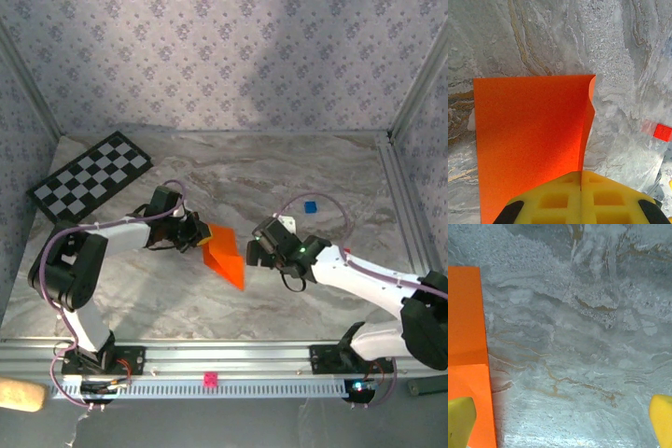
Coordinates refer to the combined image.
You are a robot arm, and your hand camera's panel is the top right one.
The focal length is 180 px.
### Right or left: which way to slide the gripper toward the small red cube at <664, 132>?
Right, I think.

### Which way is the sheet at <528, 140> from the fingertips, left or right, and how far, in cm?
Roughly 3.2 cm left for the sheet at <528, 140>.

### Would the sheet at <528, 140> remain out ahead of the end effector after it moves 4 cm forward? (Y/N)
N.

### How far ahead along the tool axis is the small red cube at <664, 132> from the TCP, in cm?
It's 24.9 cm.

